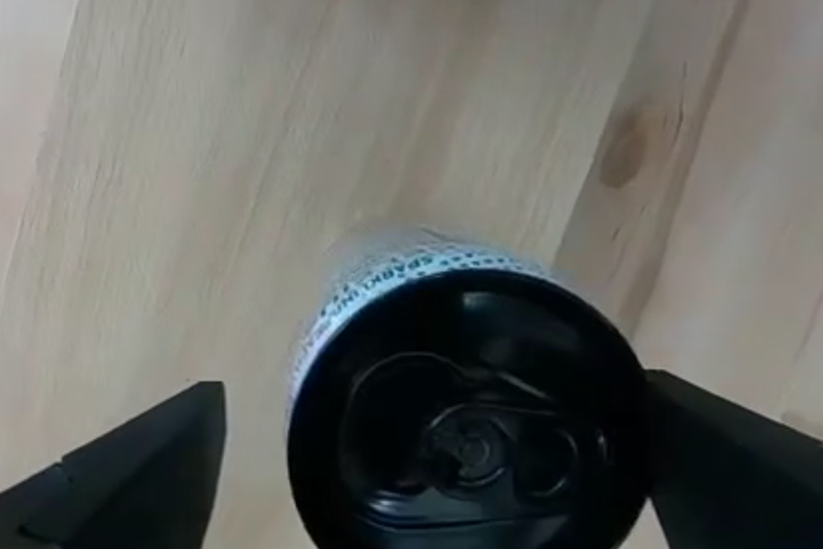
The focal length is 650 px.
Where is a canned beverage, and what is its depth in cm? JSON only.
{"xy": [472, 476], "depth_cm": 9.9}
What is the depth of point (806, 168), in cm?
28.7
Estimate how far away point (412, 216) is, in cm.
24.4
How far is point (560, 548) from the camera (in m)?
0.098
